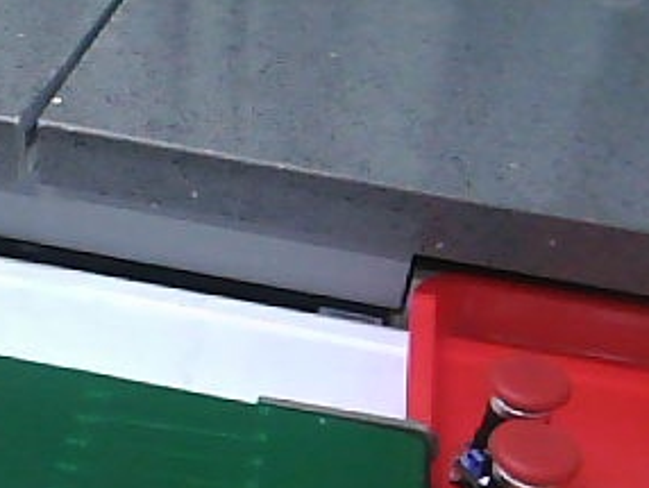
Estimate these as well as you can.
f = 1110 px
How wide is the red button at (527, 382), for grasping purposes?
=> about 3.6 centimetres
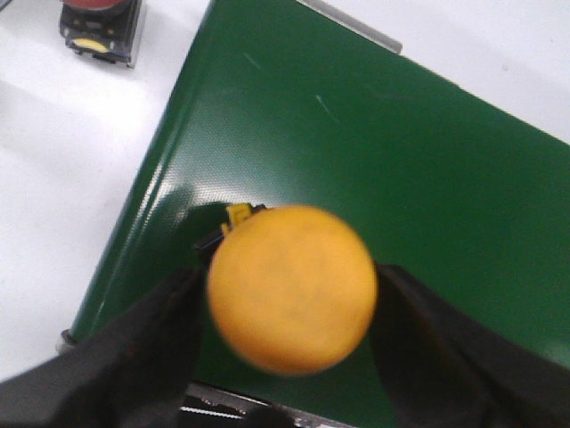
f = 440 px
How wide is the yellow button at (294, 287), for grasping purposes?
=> about 4.2 centimetres
